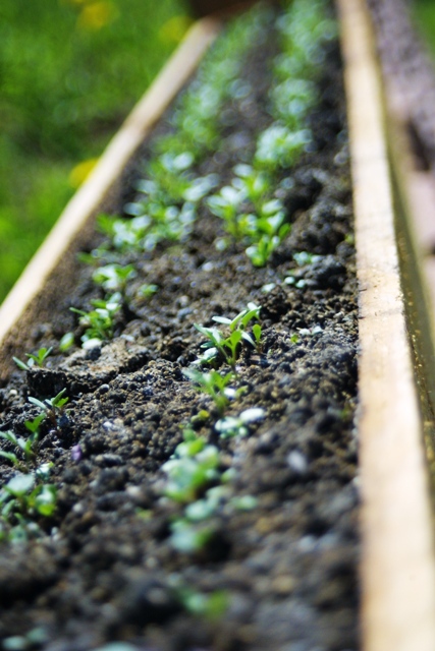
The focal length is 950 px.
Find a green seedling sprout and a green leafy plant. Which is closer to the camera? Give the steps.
Green seedling sprout: pixel (232, 338), depth: about 53.7 cm
Green leafy plant: pixel (191, 470), depth: about 44.5 cm
Depths: 44.5 < 53.7
Closer to the camera: green leafy plant
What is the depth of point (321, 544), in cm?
41.1
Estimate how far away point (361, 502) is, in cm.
41.8
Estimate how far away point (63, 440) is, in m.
0.543
